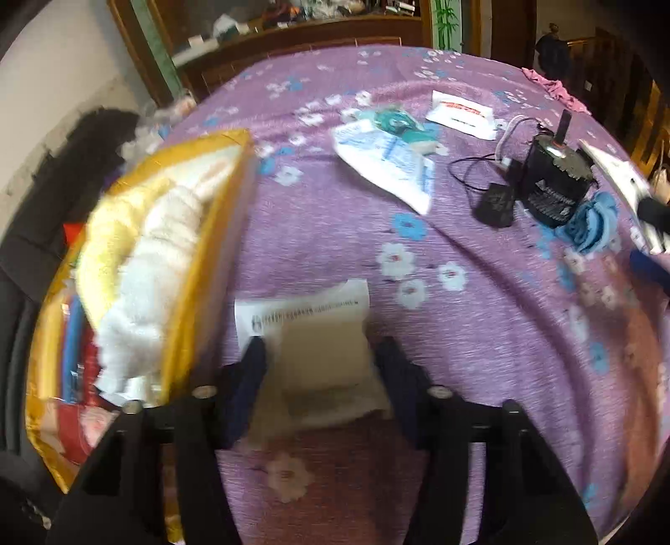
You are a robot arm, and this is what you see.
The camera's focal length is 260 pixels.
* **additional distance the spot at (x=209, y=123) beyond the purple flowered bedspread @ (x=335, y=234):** 13.3 centimeters.
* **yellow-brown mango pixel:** Not found.
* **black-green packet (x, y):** Black-green packet not found.
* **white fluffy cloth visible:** Yes.
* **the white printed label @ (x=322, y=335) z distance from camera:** 12.8 centimeters.
